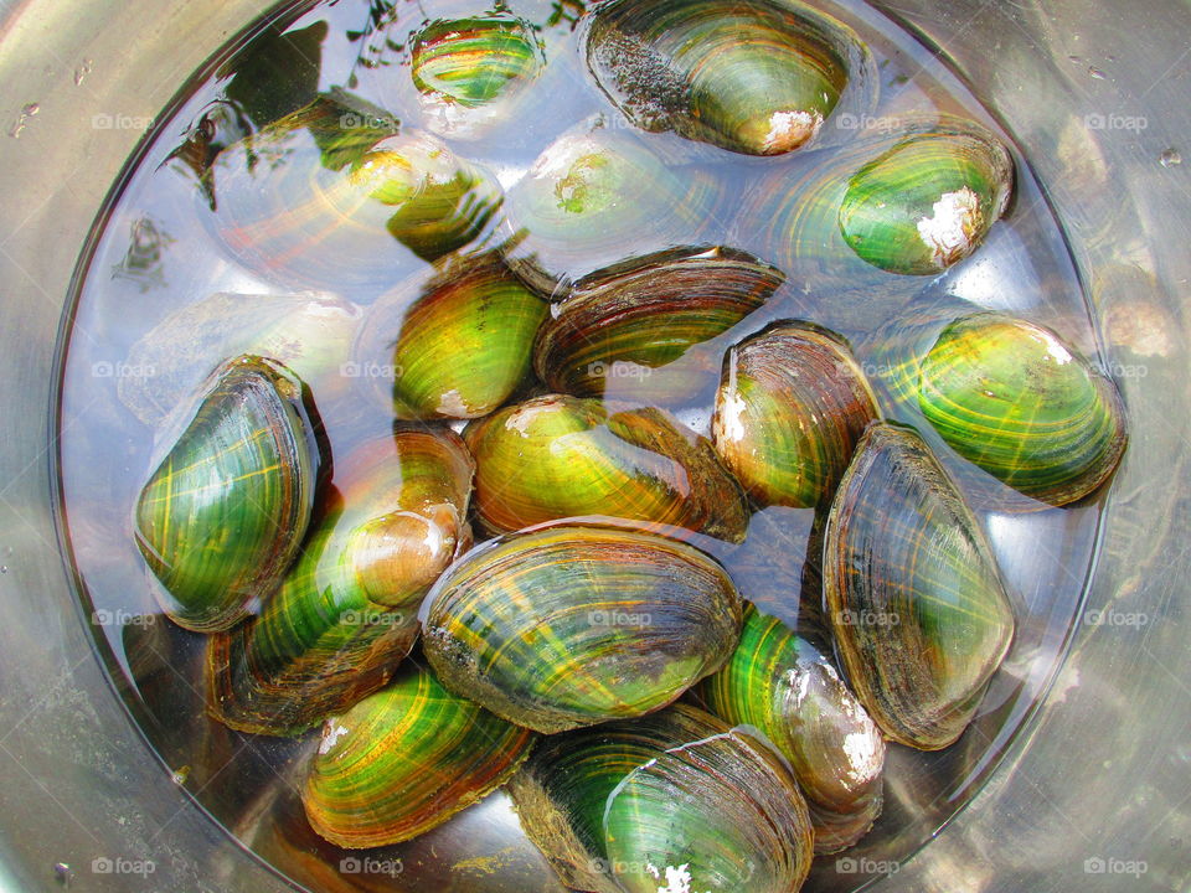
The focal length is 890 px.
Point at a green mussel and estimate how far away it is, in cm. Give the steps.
Position in the image: (912, 592)
Edge pixels: (882, 423), (939, 748)
Apparent size = sqrt((939 - 882)**2 + (748 - 423)**2) = 330 px
Physical size ~ 9.2 cm
Depth = focal length * physical size / apparent size = 890 * 9.2 / 330 = 24.8 cm
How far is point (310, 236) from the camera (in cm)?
26.2
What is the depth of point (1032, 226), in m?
0.298
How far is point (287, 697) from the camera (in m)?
0.249
